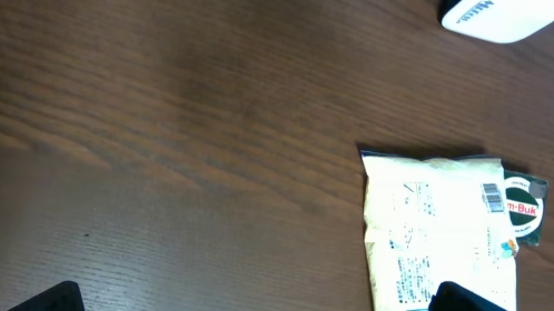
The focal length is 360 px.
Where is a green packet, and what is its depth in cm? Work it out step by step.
Position in the image: (526, 188)
Opposite edges: (526, 174), (526, 243)
Apparent size = 243 - 174 = 69 px
Actual size ≈ 6.4 cm
Depth = focal length · actual size / apparent size = 360 · 6.4 / 69 = 33.4 cm
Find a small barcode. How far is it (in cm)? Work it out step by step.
Position in the image: (492, 193)
Opposite edges: (491, 183), (495, 211)
Apparent size = √((495 - 491)² + (211 - 183)²) = 28 px
Actual size ≈ 2.4 cm
Depth = focal length · actual size / apparent size = 360 · 2.4 / 28 = 30.9 cm
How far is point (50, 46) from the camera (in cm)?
27.4
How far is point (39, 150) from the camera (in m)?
0.272
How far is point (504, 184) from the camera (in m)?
0.302
